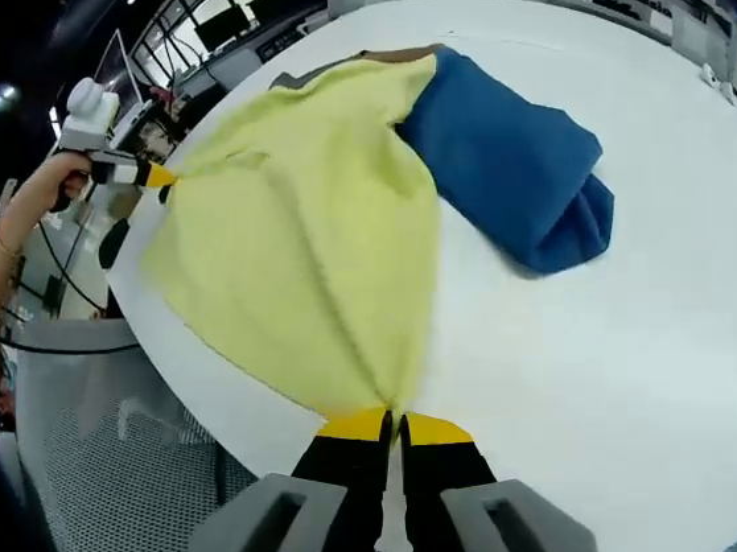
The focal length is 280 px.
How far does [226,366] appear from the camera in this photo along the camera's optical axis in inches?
6.47

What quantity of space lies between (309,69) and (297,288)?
416 mm

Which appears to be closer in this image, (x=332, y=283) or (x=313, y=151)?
(x=332, y=283)

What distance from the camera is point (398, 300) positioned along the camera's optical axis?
0.136 metres

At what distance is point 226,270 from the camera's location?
182mm

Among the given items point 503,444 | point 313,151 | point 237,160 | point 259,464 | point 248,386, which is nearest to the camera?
point 503,444

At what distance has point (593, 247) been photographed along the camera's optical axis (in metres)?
0.119

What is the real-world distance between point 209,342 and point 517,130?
0.260 m

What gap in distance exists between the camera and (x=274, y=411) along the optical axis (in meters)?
0.141

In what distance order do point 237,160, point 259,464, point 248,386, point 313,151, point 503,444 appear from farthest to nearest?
1. point 237,160
2. point 313,151
3. point 248,386
4. point 259,464
5. point 503,444

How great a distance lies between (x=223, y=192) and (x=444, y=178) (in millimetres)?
189

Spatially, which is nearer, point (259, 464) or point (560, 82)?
point (259, 464)

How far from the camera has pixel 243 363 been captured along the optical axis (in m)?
0.157

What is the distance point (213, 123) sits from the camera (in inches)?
15.87

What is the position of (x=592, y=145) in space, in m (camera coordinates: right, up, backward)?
(0.146, 0.089, -0.125)

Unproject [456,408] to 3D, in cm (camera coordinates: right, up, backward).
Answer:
(4.0, -6.2, -11.4)

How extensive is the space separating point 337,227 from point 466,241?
0.240ft

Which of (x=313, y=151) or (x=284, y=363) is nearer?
(x=284, y=363)

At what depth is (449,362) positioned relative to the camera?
12.5cm

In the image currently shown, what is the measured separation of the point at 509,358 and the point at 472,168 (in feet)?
0.383

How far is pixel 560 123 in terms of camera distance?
14.1 cm

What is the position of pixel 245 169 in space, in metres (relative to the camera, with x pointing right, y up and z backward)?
(-0.113, 0.097, -0.223)

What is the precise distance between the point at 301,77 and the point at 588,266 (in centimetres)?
43.3
